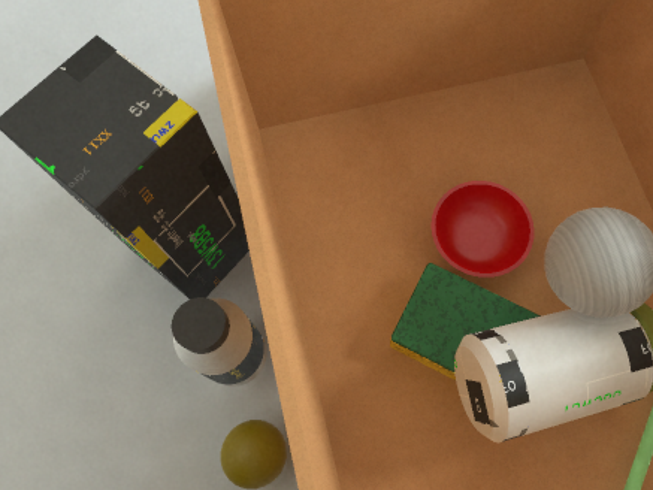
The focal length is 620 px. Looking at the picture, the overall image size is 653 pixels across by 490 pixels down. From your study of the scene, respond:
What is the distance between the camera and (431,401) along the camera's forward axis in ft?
1.444

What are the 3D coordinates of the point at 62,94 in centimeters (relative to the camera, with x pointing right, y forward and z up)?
(-12.8, 31.4, 7.3)

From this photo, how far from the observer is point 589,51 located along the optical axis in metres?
0.512

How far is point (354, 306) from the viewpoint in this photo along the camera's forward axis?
1.526 feet

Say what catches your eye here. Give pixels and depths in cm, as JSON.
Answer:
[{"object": "box", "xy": [135, 165], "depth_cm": 29.9}, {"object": "bowl", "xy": [483, 229], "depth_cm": 47.5}, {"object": "ball", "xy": [253, 454], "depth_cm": 39.8}, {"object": "jar", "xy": [561, 369], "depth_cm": 35.0}]

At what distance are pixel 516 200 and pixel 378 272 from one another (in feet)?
0.386

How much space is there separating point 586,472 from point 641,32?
31.6 centimetres

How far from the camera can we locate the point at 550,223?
478mm

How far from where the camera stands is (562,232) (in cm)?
35.7

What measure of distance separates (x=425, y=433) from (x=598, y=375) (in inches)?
5.19

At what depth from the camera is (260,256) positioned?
0.828ft

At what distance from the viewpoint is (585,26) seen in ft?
1.569

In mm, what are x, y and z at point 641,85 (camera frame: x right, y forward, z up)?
(238, 449, 120)

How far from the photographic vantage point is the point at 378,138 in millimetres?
510
